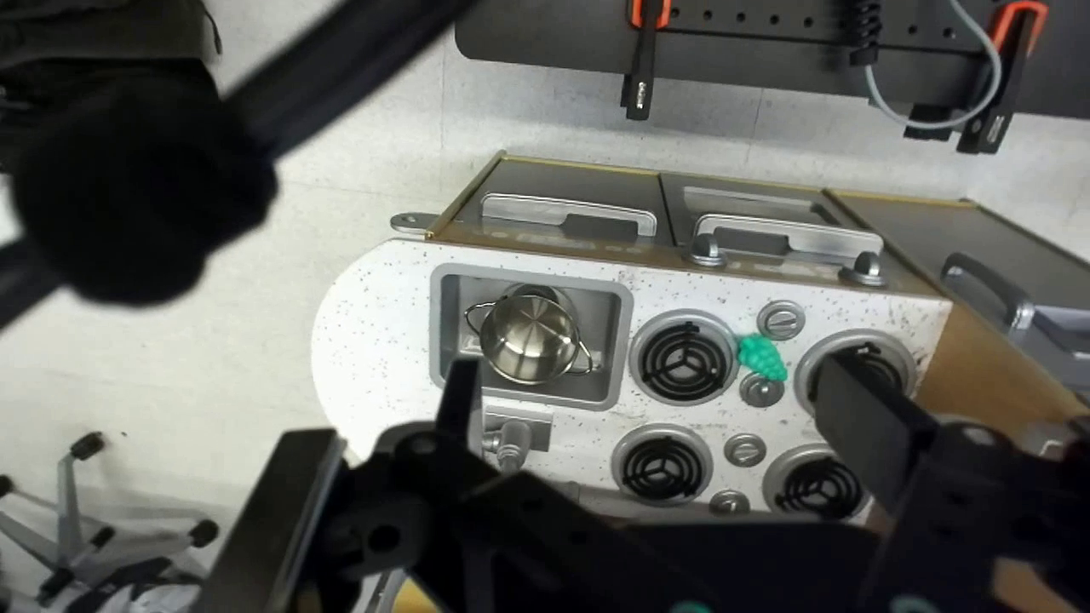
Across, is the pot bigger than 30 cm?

Nope.

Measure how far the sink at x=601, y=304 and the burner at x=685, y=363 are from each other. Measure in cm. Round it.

The Euclidean distance from the sink to the burner measures 13 cm.

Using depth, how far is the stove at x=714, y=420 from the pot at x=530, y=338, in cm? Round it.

The vector from the stove to the pot has a length of 27 cm.

